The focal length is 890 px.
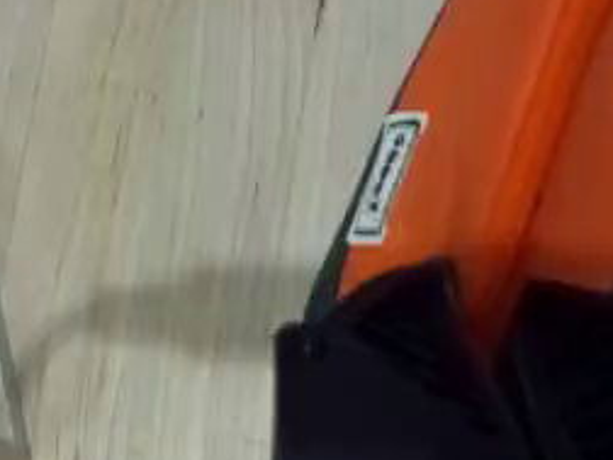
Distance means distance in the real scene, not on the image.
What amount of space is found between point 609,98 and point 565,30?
0.093 ft

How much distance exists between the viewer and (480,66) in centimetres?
21.1

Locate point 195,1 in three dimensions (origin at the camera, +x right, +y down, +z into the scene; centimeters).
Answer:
(-3.8, -7.8, 30.0)

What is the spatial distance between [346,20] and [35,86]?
108 millimetres

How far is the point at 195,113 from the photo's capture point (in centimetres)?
29.3

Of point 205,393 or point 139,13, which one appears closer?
point 205,393

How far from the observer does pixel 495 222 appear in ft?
0.630

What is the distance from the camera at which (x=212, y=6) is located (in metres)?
0.299

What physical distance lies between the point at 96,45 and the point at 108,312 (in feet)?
0.301

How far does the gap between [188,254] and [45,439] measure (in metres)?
0.075

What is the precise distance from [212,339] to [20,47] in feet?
0.400

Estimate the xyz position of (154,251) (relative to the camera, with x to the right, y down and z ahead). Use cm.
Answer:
(-5.0, 0.7, 28.7)

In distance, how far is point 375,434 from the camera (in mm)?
125

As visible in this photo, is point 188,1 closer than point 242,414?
No

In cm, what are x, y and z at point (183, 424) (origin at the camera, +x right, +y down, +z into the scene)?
(-3.9, 6.1, 27.7)

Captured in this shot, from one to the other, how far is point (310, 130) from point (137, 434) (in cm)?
11.2

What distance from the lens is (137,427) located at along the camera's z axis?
27.8cm

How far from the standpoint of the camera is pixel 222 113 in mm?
293

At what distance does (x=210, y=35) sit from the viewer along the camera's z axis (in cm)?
29.8

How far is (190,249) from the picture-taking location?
0.286 m
